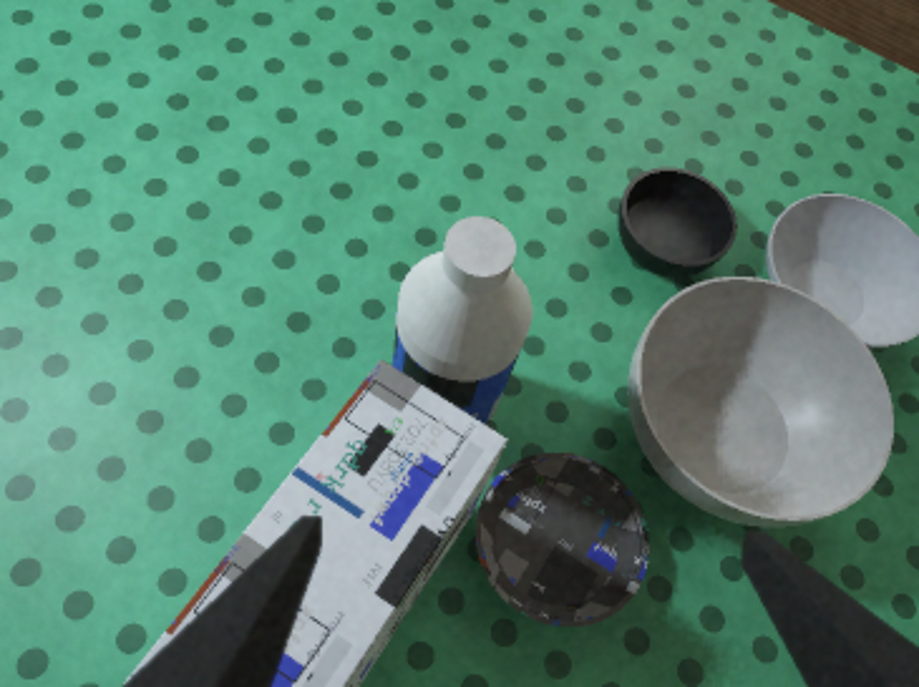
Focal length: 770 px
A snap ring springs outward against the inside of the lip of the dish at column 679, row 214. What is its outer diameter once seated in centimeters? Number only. 7.3
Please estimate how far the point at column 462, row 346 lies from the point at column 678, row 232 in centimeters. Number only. 25.9
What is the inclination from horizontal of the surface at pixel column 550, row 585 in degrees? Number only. 0
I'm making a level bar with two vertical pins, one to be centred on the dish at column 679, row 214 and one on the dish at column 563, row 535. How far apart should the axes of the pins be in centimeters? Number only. 23.7
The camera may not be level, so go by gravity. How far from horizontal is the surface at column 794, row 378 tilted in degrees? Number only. 46
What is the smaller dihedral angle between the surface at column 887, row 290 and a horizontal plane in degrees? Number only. 38
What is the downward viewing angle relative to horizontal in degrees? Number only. 61
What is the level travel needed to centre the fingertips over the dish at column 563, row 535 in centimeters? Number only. 10.7
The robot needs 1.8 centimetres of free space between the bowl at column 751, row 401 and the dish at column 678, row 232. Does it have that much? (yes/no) Yes.
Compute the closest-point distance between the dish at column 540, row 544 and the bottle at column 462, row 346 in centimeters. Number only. 2.8
